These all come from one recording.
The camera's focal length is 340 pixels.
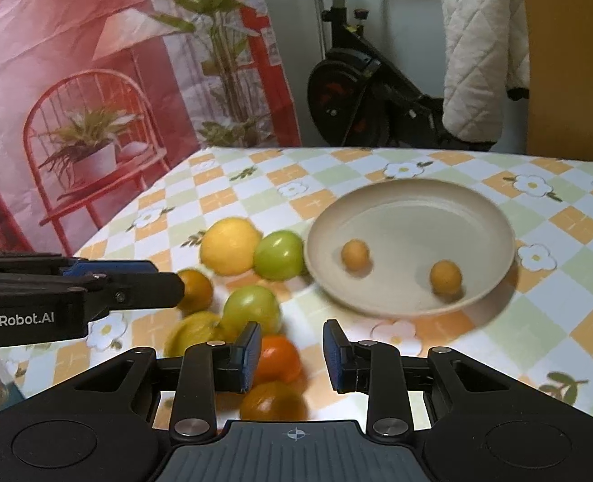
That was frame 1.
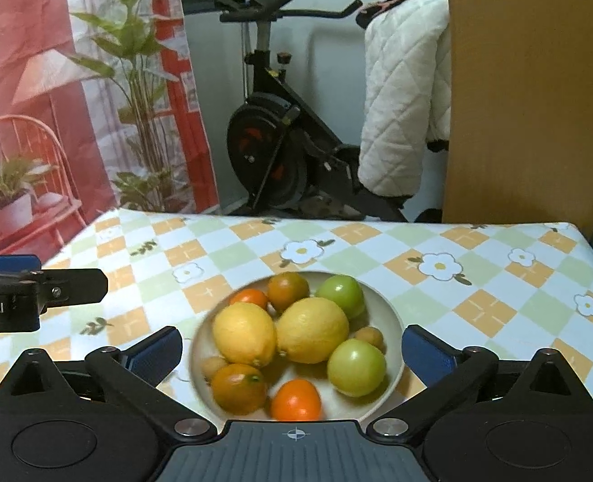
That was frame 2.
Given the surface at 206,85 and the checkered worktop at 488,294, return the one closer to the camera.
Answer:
The checkered worktop at 488,294 sits closer.
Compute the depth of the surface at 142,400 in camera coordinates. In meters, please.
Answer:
I'd estimate 0.061 m.
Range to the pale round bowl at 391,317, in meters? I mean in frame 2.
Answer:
Estimated at 0.302 m.
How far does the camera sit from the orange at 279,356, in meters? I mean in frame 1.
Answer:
0.219 m.
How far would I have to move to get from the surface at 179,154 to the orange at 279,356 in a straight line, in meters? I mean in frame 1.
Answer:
Close to 0.969 m.
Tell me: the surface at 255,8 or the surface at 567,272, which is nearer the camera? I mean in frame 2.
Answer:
Looks like the surface at 567,272.
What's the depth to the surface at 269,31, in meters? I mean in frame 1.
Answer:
Looks like 1.027 m.
